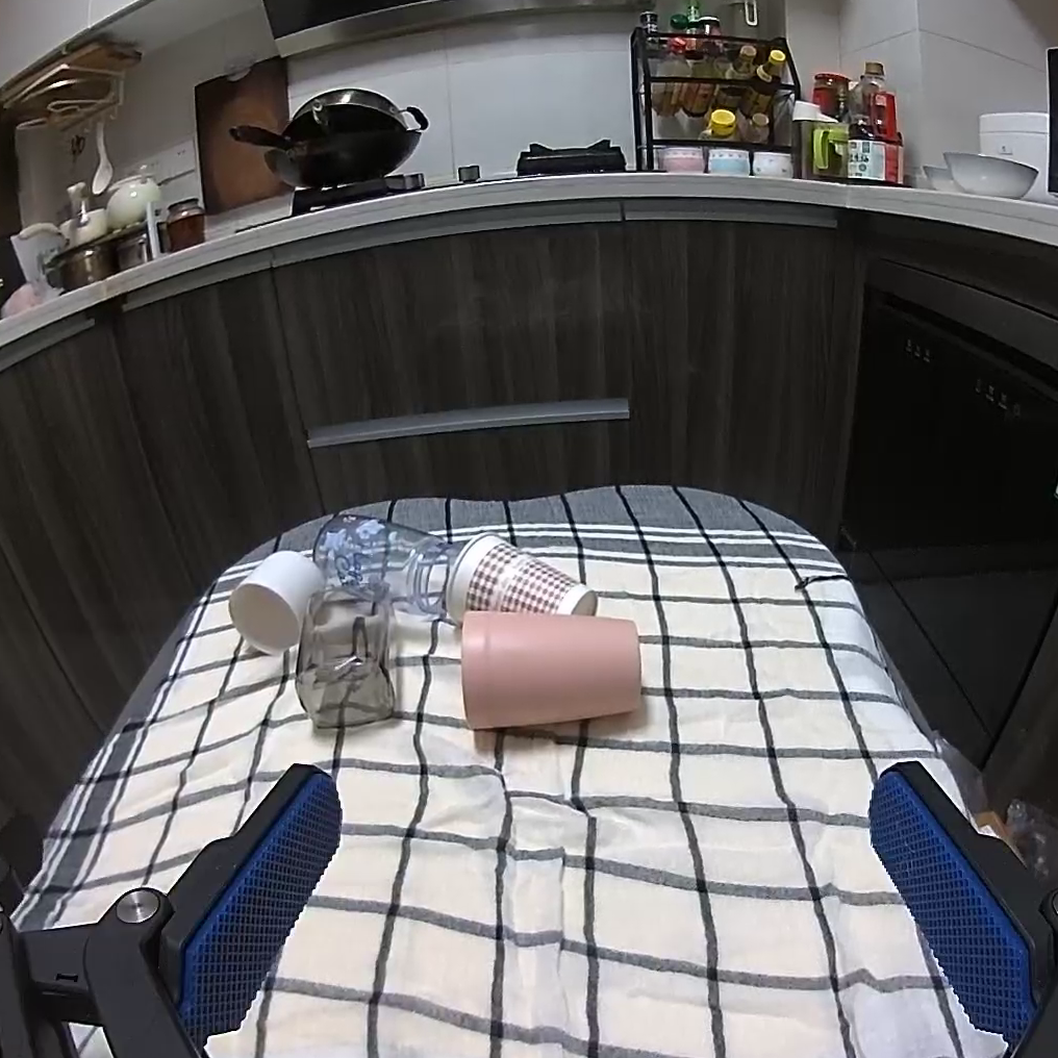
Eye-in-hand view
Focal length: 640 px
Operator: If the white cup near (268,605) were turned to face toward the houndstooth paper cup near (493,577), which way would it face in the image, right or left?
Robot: right
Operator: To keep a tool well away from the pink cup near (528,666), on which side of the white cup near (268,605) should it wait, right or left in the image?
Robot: left
